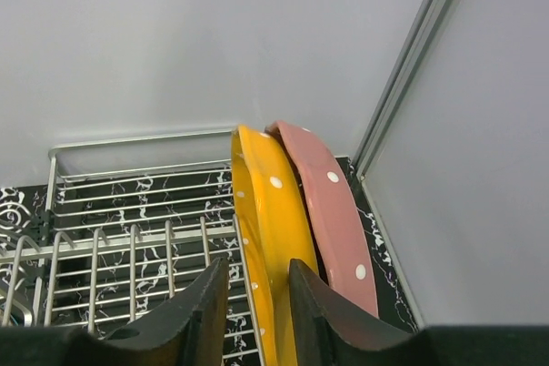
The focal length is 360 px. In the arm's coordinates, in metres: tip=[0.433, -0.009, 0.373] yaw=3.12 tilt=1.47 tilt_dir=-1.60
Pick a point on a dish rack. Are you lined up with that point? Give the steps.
Dish rack: pixel (119, 239)
Spot straight below the gripper: (256, 272)
Offset right in the image ≈ -0.118 m
Offset up in the image ≈ 0.102 m
Image right, in the arm's axes = (cos(yaw), sin(yaw)) = (cos(3.12), sin(3.12)) = (-1.000, 0.022)
Image up, in the arm's axes = (-sin(yaw), cos(yaw)) = (-0.022, -1.000)
Move = offset right * image right + offset up * image up = -0.118 * (-1.000, 0.022) + 0.102 * (-0.022, -1.000) = (0.116, -0.105) m
New position = tip + move = (0.433, -0.009) + (0.116, -0.105) = (0.549, -0.114) m
Distance to move = sqrt(0.116^2 + (-0.105)^2) = 0.156 m
Lined up (within 0.02 m)? 0.156 >= 0.02, so no
